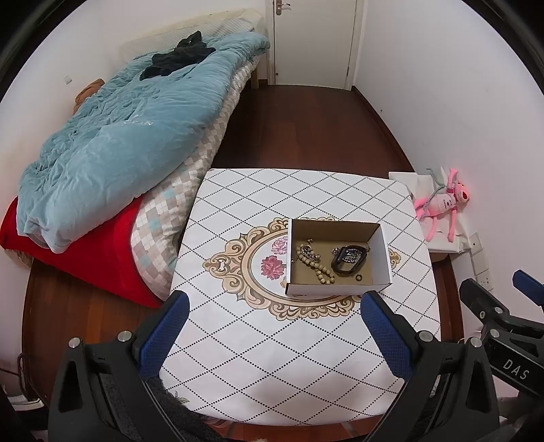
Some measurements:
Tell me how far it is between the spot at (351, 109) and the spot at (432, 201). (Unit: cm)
About 129.4 cm.
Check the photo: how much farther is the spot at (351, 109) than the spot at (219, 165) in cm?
About 40.1 cm.
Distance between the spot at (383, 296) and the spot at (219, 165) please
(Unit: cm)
About 111.2 cm.
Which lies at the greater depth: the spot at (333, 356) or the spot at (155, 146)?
The spot at (155, 146).
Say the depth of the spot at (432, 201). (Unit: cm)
About 72.3 cm.
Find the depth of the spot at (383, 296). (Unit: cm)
About 35.4 cm.
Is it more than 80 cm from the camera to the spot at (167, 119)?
No.
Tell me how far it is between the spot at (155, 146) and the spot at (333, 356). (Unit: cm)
About 57.6 cm.
